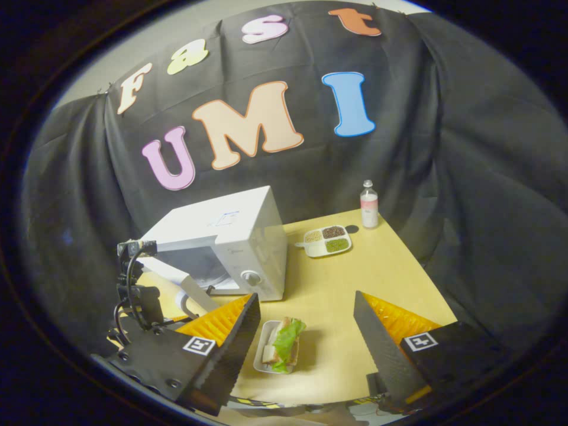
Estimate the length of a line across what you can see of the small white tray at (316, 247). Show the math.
Actual size ≈ 15.9 cm
Opposite edges: (301, 247), (348, 236)
Size in pixels = √((348 - 301)² + (247 - 236)²) = 48 px
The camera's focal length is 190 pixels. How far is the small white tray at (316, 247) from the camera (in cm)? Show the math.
Distance from the camera = focal length × actual size / size in pixels = 190 × 15.9 / 48 = 62.9 cm
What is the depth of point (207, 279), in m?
0.515
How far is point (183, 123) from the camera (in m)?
0.525
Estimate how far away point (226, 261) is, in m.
0.355
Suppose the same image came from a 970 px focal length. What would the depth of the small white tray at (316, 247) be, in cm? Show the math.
Distance from the camera = focal length × actual size / size in pixels = 970 × 15.9 / 48 = 321.3 cm
